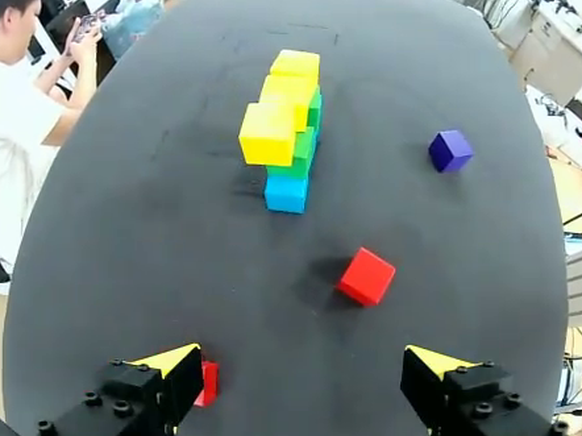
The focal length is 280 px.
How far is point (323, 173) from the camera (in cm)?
24.5
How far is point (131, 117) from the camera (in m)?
0.265
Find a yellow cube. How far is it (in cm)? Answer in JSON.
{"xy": [266, 133], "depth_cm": 15.0}
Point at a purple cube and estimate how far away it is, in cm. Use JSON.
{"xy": [450, 150], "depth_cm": 22.2}
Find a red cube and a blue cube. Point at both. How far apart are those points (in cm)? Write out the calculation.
Red cube: pixel (369, 275), depth ≈ 19.0 cm
Blue cube: pixel (286, 192), depth ≈ 20.5 cm
Gap across the image ≈ 8.5 cm
Depth gap = 20.5 - 19.0 = 1.5 cm
Distance = √(gap across the image² + depth gap²) = √(8.5² + 1.5²) = 8.6 cm
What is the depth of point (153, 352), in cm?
19.7
